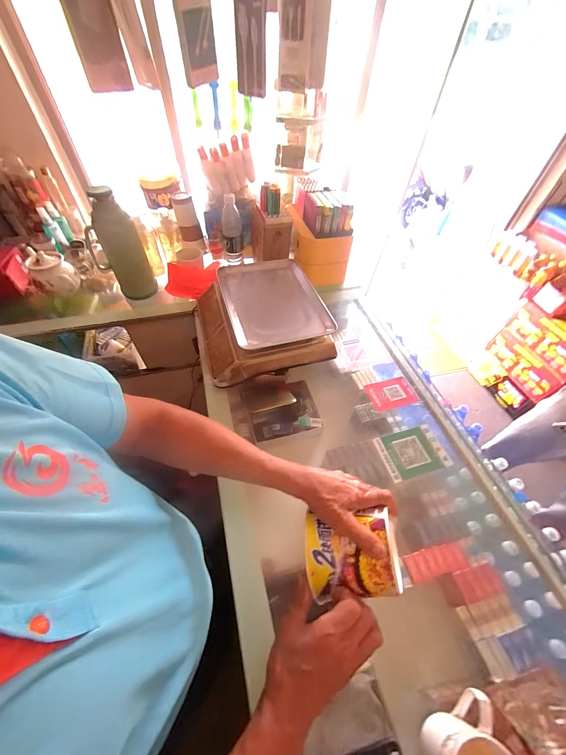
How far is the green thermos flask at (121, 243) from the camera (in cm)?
78.0
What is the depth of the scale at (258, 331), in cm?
73.7
